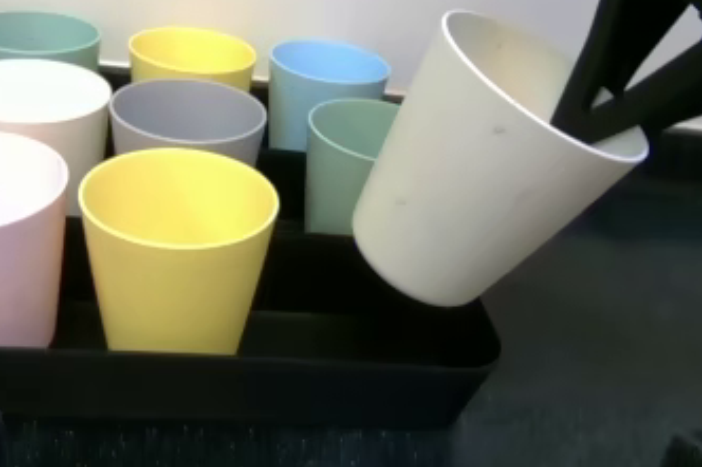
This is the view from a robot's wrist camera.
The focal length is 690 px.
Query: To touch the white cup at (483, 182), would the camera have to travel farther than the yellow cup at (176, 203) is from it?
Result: no
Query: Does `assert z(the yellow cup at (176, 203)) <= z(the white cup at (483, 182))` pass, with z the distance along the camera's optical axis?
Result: no
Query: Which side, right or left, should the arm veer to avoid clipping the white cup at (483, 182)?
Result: left
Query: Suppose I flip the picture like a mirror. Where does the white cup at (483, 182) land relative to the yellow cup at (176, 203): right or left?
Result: left
